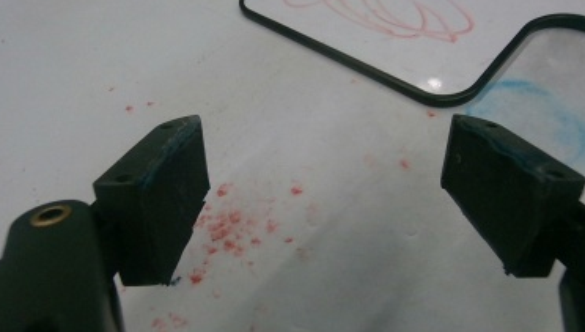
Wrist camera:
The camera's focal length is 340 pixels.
Of the spot at pixel (362, 99) and the spot at pixel (365, 178), the one farther from the camera is the spot at pixel (362, 99).
Of the spot at pixel (481, 145) and the spot at pixel (373, 59), the one farther from the camera is the spot at pixel (373, 59).
Of the spot at pixel (46, 219) and the spot at pixel (257, 238), the one farther from the camera is the spot at pixel (257, 238).
The spot at pixel (365, 178) and the spot at pixel (46, 219) are 4.1in apart.
The distance from the camera to the spot at pixel (165, 246) is 3.3in.
